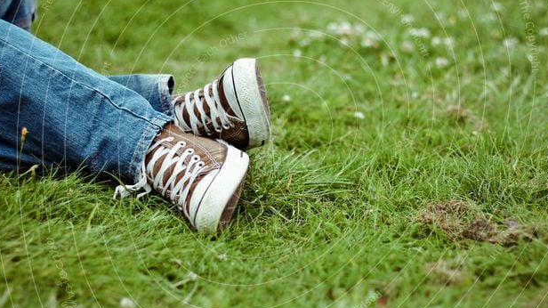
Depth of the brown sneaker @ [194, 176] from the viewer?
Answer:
~144.2 cm
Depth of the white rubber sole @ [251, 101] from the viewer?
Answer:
~151.4 cm
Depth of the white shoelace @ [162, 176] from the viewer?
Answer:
~146.8 cm
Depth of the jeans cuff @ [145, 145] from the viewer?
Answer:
~145.9 cm
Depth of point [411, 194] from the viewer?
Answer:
~156.7 cm
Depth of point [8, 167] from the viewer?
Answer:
~149.8 cm
